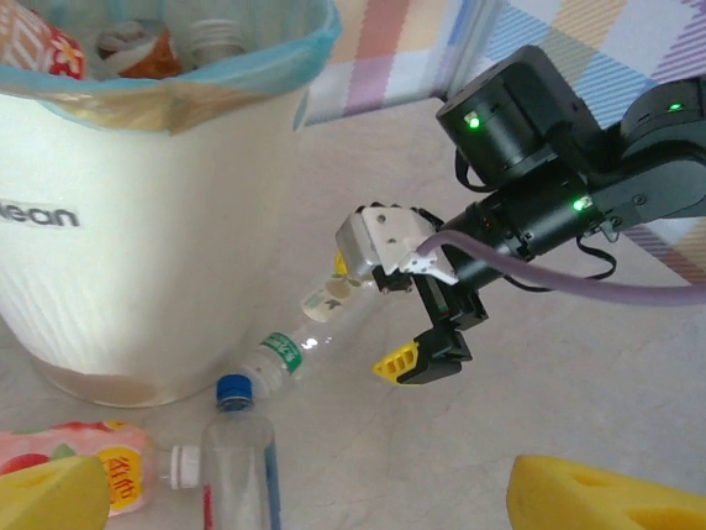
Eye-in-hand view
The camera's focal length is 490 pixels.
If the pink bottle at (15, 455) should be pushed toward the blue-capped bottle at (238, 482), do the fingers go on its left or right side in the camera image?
Left
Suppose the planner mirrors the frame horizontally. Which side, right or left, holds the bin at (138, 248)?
Right
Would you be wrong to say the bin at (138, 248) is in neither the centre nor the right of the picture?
No
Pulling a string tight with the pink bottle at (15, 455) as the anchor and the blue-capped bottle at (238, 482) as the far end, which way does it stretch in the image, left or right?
Right
